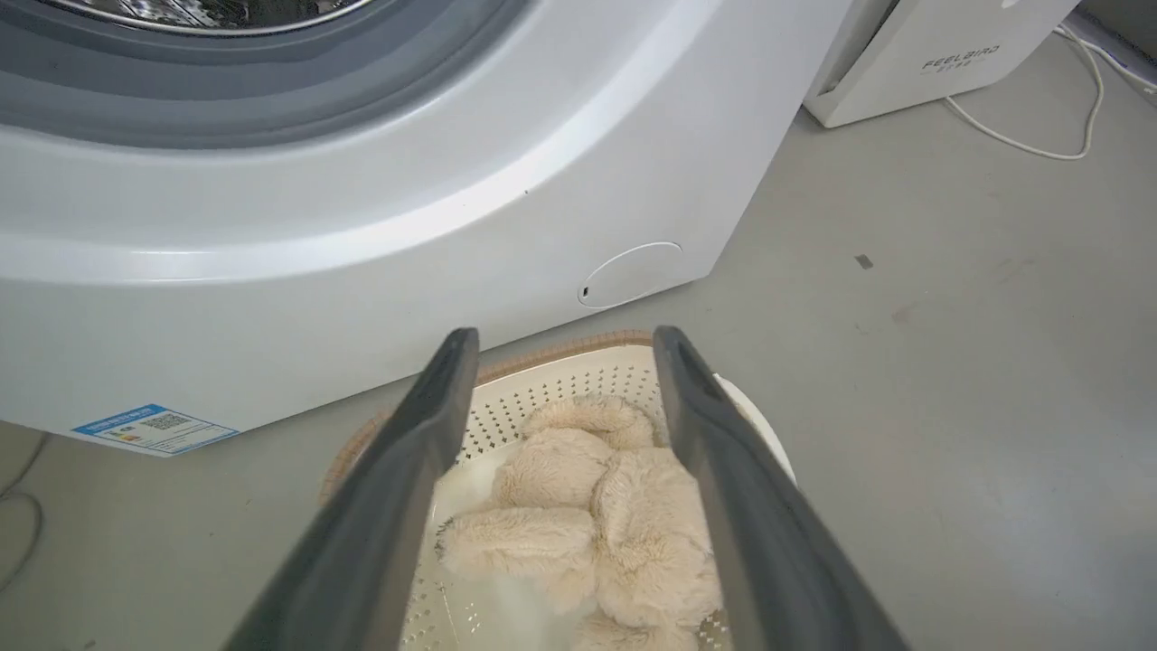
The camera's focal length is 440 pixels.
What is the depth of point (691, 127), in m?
0.290
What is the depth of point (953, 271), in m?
0.556
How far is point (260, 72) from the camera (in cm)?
22.3
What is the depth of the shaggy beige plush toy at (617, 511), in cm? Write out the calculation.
Actual span ≈ 13.4 cm
Opposite edges: (556, 608), (658, 447)
Span in the image = √((658 - 556)² + (608 - 447)²) = 191 px
Depth = focal length · actual span / span in the image = 440 · 13.4 / 191 = 30.9 cm
